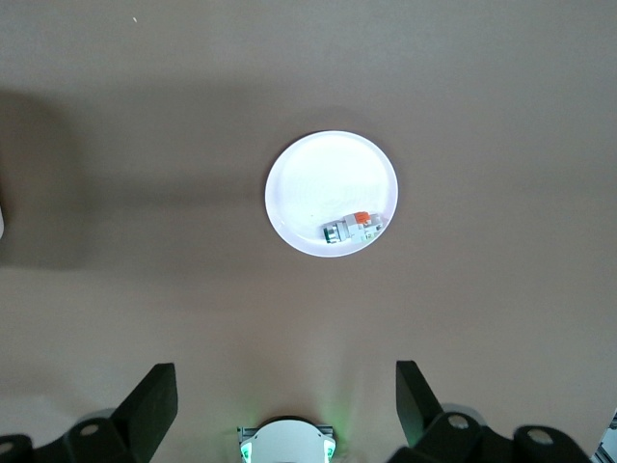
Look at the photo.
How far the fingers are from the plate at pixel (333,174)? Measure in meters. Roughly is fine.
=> 0.38 m.
